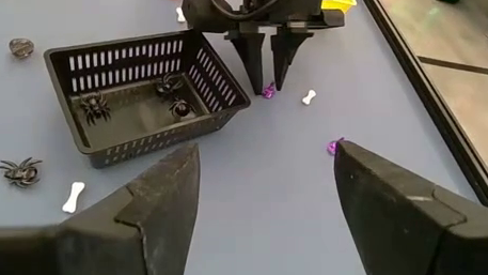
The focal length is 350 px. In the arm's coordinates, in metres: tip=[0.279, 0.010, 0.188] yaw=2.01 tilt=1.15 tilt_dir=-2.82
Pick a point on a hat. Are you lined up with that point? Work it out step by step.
Hat: at (267, 92)
Going straight down, the gripper lands: below the picture
Offset right in the picture ~ 0.080 m
Offset up in the picture ~ 0.239 m
Picture right, in the arm's axes = (cos(yaw), sin(yaw)) = (cos(2.01), sin(2.01)) = (-0.425, 0.905)
Picture up, in the arm's axes = (-sin(yaw), cos(yaw)) = (-0.905, -0.425)
Move = offset right * picture right + offset up * picture up = 0.080 * (-0.425, 0.905) + 0.239 * (-0.905, -0.425) = (-0.250, -0.029) m
Goal = tip + move = (0.279, 0.010) + (-0.250, -0.029) = (0.029, -0.019) m
Distance to move = sqrt((-0.250)**2 + (-0.029)**2) = 0.252 m
Lined up (within 0.02 m)? 0.252 >= 0.02, so no
